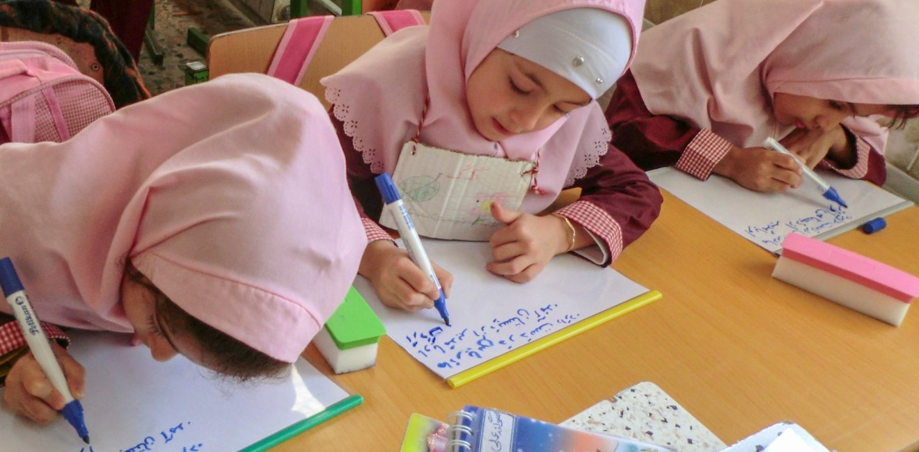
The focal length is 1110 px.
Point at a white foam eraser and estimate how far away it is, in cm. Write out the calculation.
Location: (350, 335)
Opposite edges: (340, 373), (359, 293)
Apparent size = √((359 − 340)² + (373 − 293)²) = 82 px
Actual size ≈ 6.7 cm
Depth = focal length × actual size / apparent size = 1110 × 6.7 / 82 = 90.7 cm
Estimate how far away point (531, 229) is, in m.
1.091
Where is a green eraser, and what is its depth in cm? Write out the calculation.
Location: (355, 323)
Opposite edges: (348, 289), (360, 345)
Apparent size = √((360 − 348)² + (345 − 289)²) = 57 px
Actual size ≈ 4.7 cm
Depth = focal length × actual size / apparent size = 1110 × 4.7 / 57 = 91.5 cm
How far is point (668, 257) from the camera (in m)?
1.173
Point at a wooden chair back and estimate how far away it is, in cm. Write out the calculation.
Location: (269, 39)
Opposite edges: (207, 57), (427, 19)
Apparent size = √((427 − 207)² + (57 − 19)²) = 223 px
Actual size ≈ 24.2 cm
Depth = focal length × actual size / apparent size = 1110 × 24.2 / 223 = 120.5 cm
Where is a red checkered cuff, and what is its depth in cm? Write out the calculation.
Location: (597, 231)
Opposite edges: (575, 202), (615, 259)
Apparent size = √((615 − 575)² + (259 − 202)²) = 70 px
Actual size ≈ 7.1 cm
Depth = focal length × actual size / apparent size = 1110 × 7.1 / 70 = 112.6 cm
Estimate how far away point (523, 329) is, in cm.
99.8
